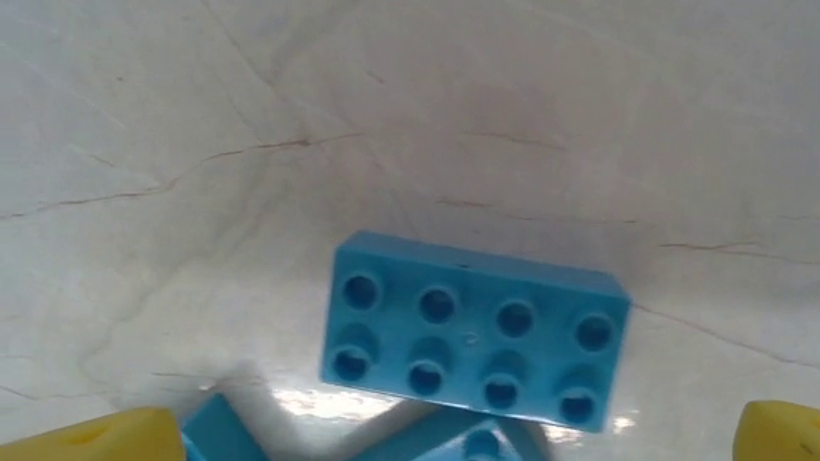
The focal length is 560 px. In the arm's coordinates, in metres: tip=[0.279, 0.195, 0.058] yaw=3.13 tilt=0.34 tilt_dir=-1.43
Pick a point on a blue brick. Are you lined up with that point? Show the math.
Blue brick: at (502, 335)
Going straight down, the gripper lands at: (462, 372)
Gap right in the image ~ 0.008 m
Gap up in the image ~ 0.009 m
Image right, in the arm's axes = (cos(yaw), sin(yaw)) = (cos(3.13), sin(3.13)) = (-1.000, 0.012)
Image up, in the arm's axes = (-sin(yaw), cos(yaw)) = (-0.012, -1.000)
Move = gap right * image right + gap up * image up = 0.008 * (-1.000, 0.012) + 0.009 * (-0.012, -1.000) = (-0.008, -0.009) m
Goal = tip + move = (0.279, 0.195) + (-0.008, -0.009) = (0.271, 0.186) m
Length of the move = sqrt((-0.008)**2 + (-0.009)**2) = 0.012 m
Lined up (within 0.02 m)? 0.012 < 0.02, so yes
